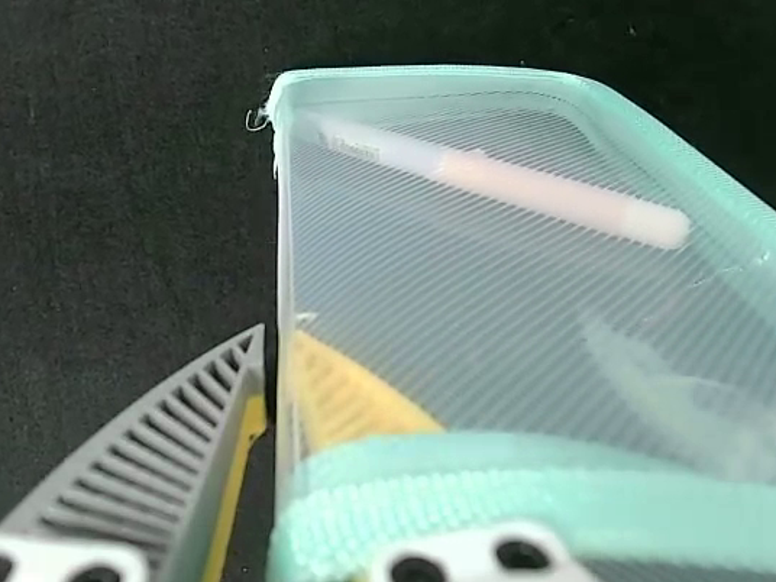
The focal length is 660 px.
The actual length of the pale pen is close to 108 mm.
